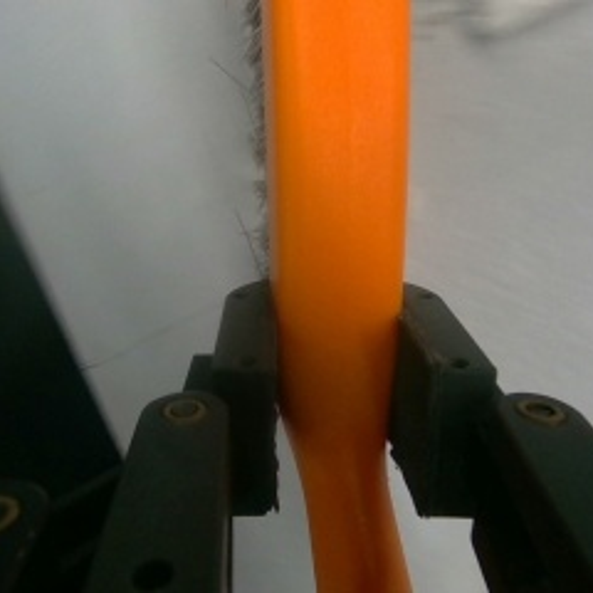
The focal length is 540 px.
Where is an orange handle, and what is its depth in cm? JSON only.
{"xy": [334, 40], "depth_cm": 8.3}
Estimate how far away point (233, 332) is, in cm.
8.9
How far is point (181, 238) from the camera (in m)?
0.18
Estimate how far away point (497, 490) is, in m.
0.07
